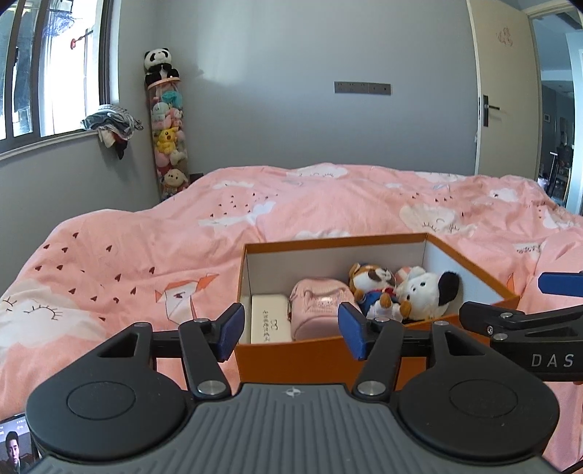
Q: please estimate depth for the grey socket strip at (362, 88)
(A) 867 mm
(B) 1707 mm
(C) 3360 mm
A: (B) 1707 mm
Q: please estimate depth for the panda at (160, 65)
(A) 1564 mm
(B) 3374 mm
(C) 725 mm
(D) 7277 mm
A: (A) 1564 mm
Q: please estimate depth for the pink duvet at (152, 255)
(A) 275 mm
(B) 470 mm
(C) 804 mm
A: (B) 470 mm
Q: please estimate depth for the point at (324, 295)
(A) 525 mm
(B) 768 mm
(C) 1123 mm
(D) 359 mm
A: (D) 359 mm
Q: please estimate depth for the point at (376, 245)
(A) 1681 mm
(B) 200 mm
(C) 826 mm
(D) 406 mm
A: (D) 406 mm
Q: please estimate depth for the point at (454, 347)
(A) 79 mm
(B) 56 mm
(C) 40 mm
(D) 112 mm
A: (A) 79 mm
